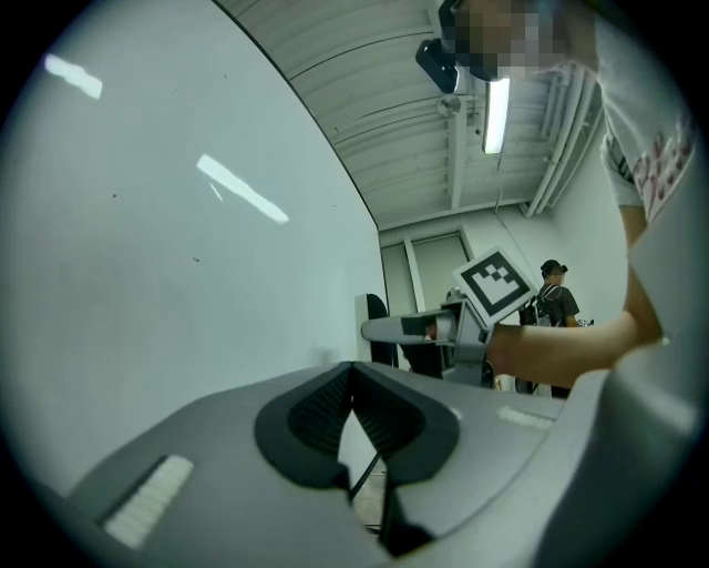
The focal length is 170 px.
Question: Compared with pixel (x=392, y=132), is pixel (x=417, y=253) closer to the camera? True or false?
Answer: False.

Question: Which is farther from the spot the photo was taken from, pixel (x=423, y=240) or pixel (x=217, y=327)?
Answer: My answer is pixel (x=423, y=240).

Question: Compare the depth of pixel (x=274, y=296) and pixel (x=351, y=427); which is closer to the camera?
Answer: Pixel (x=274, y=296) is closest.

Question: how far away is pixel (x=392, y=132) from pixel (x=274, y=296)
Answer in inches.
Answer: Somewhere around 68.3 inches.

